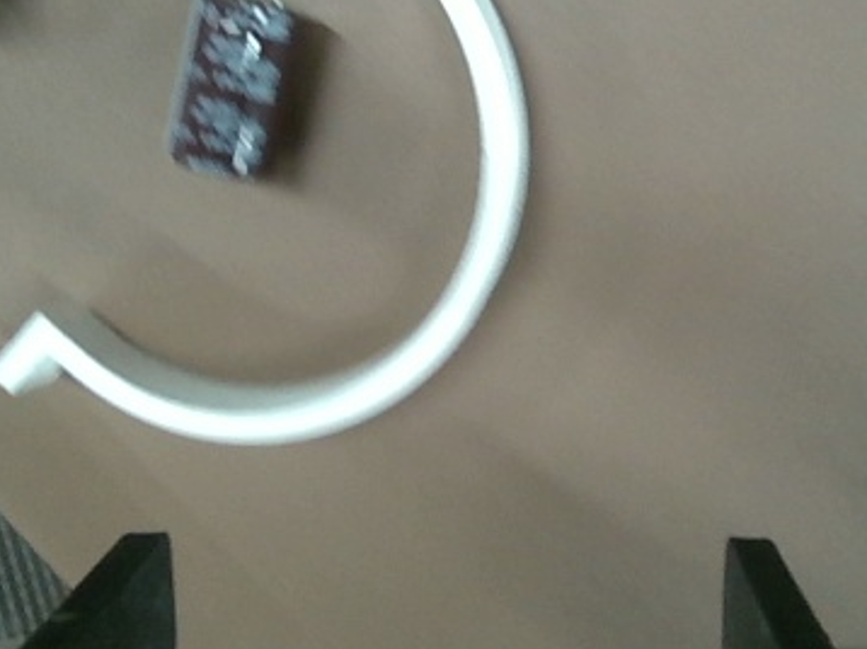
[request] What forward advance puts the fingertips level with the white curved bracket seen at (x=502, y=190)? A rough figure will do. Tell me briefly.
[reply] 8 cm ahead.
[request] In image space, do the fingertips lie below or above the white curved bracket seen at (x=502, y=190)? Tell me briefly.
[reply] The fingertips appear below the white curved bracket seen at (x=502, y=190) in the picture.
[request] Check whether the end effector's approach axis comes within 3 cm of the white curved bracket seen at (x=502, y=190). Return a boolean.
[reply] False
